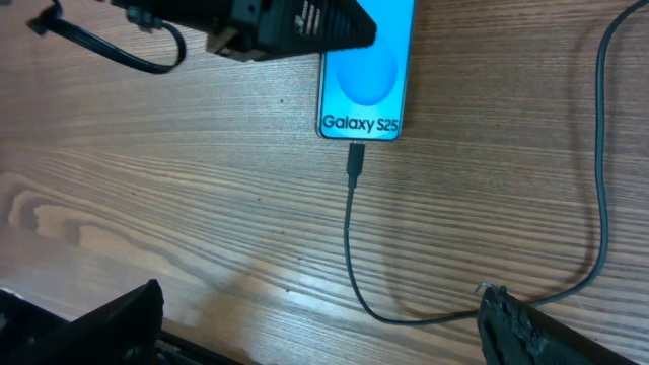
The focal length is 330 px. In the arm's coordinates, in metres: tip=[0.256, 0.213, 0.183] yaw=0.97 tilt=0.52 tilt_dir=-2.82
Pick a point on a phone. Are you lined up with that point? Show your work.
Phone: at (363, 75)
Spot straight below the gripper: (420, 197)
Offset right in the image ≈ -0.036 m
Offset up in the image ≈ 0.092 m
Image right, in the arm's axes = (cos(yaw), sin(yaw)) = (cos(0.97), sin(0.97)) = (0.565, 0.825)
Image up, in the arm's axes = (-sin(yaw), cos(yaw)) = (-0.825, 0.565)
Move = offset right × image right + offset up × image up = -0.036 × (0.565, 0.825) + 0.092 × (-0.825, 0.565) = (-0.096, 0.022) m
Goal = tip + move = (0.256, 0.213) + (-0.096, 0.022) = (0.160, 0.235) m
Length of the move = √((-0.096)² + 0.022²) = 0.098 m
Lined up (within 0.02 m)? 0.098 ≥ 0.02, so no
